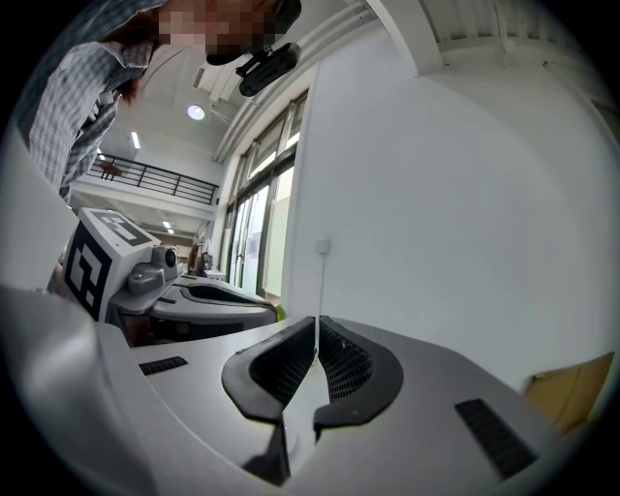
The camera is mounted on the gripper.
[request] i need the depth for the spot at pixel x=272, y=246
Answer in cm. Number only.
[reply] 189
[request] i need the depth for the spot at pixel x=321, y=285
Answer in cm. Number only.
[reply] 83
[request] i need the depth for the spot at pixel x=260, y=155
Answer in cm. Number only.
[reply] 319
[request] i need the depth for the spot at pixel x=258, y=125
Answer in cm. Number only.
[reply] 312
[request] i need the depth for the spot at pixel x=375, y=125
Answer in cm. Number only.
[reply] 70
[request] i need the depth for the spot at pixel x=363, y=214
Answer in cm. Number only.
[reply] 71
